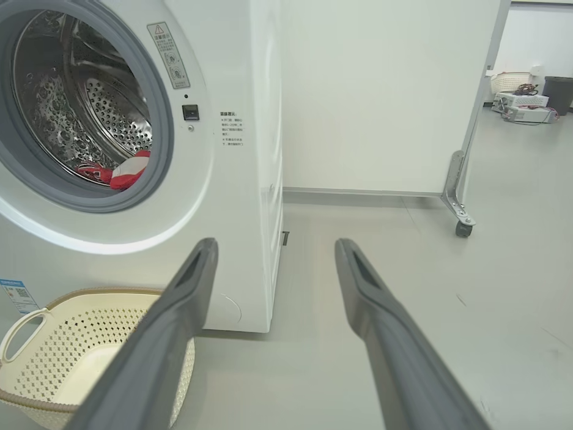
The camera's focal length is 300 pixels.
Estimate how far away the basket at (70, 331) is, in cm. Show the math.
True size ≈ 23.0 cm
Edge pixels: (16, 406), (102, 288)
Size in pixels = √((102 − 16)² + (406 − 288)²) = 146 px
Distance from the camera = focal length × true size ÷ size in pixels = 300 × 23.0 ÷ 146 = 47.3 cm
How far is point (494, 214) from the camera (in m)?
1.08
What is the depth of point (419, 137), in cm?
96.3
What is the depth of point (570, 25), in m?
2.57
